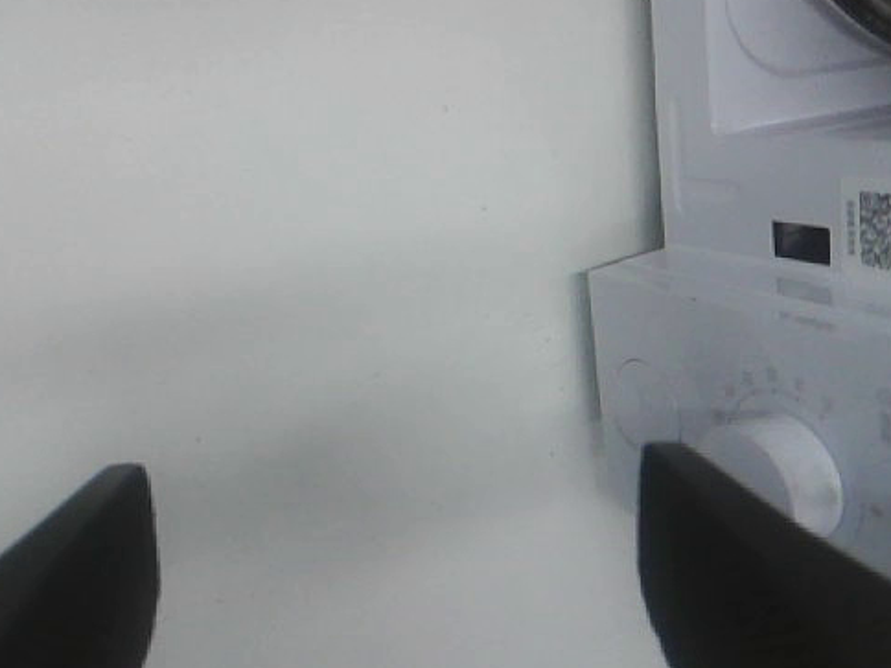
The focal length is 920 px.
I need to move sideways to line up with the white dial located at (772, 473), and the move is 10 cm to the right.
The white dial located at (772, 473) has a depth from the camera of 25 cm.
